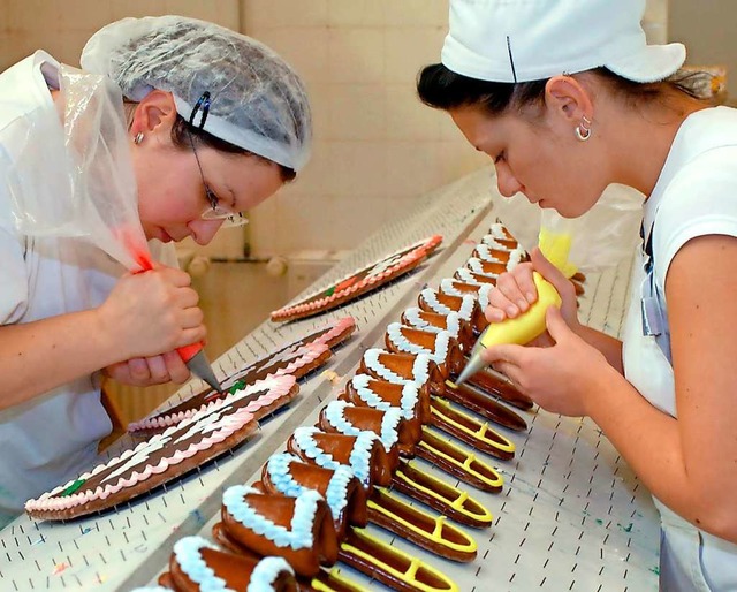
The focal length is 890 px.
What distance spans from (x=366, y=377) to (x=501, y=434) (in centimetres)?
22

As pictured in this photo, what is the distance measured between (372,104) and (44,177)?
6.22ft

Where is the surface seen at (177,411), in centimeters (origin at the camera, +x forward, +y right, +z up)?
(130, -28, -17)

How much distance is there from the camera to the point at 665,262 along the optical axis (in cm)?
88

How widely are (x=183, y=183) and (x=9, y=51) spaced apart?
2.07 metres

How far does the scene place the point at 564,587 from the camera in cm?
90

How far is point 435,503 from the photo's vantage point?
970 mm

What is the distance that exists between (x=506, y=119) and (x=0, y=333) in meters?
0.72

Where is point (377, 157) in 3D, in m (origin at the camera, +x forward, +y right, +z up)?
(3.00, 0.03, 0.47)

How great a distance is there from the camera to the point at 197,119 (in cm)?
127

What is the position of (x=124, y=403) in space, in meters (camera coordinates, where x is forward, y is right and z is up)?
(2.96, -0.81, -0.36)

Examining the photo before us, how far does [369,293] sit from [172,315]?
0.56 metres

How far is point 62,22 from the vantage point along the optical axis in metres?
2.94

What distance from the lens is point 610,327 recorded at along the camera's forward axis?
1.61m

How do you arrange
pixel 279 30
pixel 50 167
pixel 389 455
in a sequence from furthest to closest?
pixel 279 30 → pixel 50 167 → pixel 389 455

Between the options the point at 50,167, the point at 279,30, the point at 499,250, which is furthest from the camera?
the point at 279,30

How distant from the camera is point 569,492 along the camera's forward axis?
112 centimetres

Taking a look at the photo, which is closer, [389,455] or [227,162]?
[389,455]

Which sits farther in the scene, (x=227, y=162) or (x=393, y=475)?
(x=227, y=162)

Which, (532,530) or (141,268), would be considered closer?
(532,530)

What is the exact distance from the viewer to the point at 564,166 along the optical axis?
100 cm

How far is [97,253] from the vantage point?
147 cm

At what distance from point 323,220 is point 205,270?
17.2 inches
